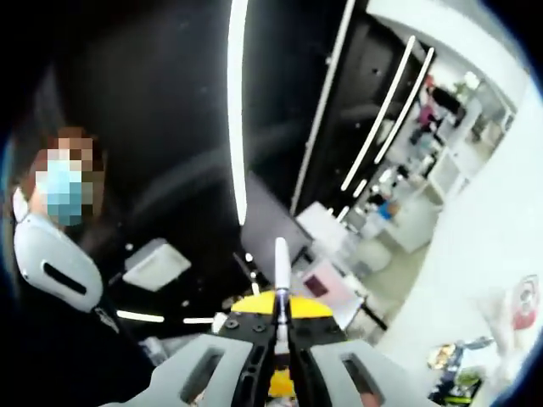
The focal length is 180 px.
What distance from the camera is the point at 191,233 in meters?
2.72

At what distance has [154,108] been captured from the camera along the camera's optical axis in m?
1.27

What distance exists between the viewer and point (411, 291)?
521mm

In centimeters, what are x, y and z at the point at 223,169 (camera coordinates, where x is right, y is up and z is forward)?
(-83.7, 61.4, 241.7)

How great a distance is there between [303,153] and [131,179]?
3.02m

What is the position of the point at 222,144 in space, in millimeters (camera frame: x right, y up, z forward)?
(-783, 890, 2156)

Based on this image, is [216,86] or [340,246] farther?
[340,246]

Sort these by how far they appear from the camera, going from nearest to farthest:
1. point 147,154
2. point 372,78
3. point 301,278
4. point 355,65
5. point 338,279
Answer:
point 338,279
point 301,278
point 147,154
point 355,65
point 372,78

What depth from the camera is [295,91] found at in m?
2.23

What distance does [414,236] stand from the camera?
2.21 metres

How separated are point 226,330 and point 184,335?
6.61 meters

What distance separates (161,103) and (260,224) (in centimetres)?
171.1

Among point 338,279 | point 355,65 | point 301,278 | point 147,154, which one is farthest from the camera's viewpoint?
point 355,65

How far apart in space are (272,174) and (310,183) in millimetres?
1220

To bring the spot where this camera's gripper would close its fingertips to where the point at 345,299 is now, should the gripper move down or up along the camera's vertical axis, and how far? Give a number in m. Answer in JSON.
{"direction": "down", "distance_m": 0.312}

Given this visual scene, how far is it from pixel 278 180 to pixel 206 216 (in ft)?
5.21

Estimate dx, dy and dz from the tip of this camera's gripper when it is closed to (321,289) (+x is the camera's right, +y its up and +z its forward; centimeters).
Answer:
(17.4, -30.8, 65.2)

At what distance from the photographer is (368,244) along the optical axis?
3.38 meters

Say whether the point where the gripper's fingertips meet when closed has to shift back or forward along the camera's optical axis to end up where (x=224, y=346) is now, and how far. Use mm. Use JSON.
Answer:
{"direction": "back", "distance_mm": 73}

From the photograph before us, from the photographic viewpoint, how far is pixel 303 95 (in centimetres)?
238.0

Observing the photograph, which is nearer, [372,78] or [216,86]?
[216,86]

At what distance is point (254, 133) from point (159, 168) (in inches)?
54.46

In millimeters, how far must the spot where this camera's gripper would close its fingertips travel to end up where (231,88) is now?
1684

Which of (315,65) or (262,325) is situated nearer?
(262,325)

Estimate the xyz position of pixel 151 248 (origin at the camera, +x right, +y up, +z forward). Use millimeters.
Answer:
(-1810, -493, 1975)

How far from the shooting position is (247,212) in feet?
2.91

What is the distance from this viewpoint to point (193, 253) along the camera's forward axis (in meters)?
3.07
